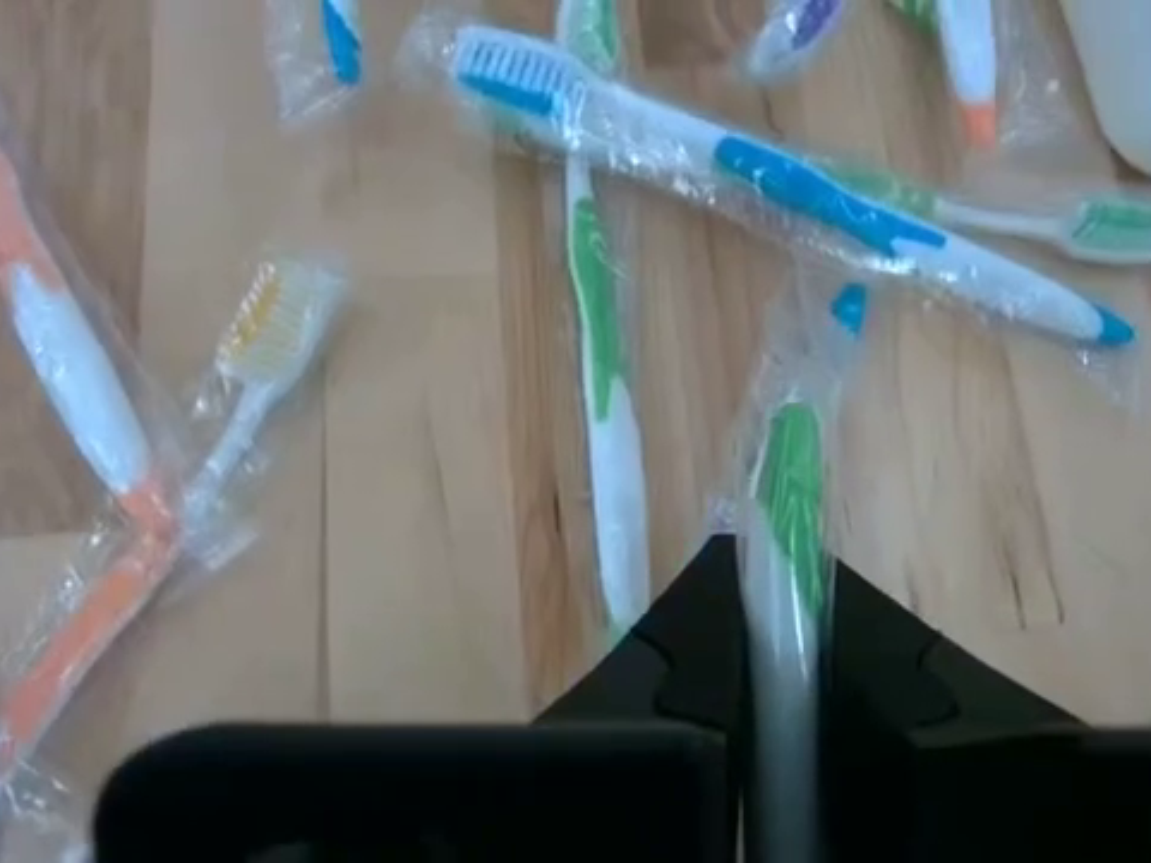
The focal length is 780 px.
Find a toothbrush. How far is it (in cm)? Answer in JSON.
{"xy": [526, 80], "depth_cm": 17.6}
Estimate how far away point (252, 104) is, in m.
0.203
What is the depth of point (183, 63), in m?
0.204
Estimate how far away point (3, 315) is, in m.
0.185
